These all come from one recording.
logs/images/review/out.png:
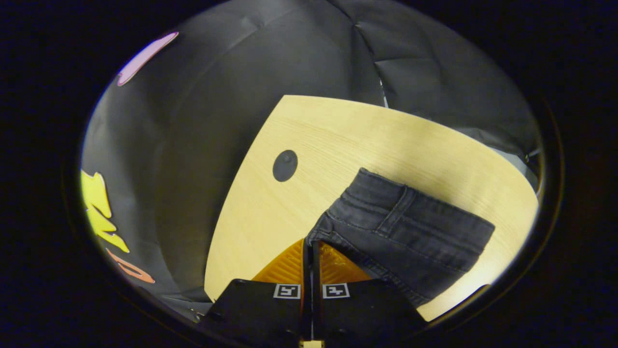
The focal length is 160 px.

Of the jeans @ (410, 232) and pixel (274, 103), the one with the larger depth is pixel (274, 103).
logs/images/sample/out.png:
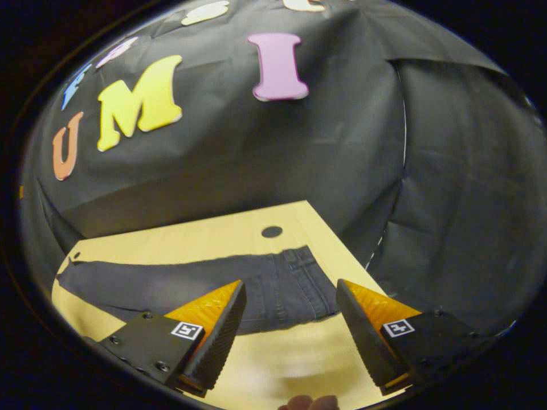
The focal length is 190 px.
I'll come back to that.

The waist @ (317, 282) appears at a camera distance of 0.272 m.
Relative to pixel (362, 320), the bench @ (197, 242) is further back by 0.365 m.
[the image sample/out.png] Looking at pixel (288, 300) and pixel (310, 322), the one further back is pixel (288, 300).
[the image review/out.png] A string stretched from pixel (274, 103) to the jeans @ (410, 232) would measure 0.385 m.
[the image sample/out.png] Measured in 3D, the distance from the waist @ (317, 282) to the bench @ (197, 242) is 0.317 m.
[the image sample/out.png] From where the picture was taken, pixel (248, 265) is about 0.337 m away.
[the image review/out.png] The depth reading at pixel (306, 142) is 0.246 m.
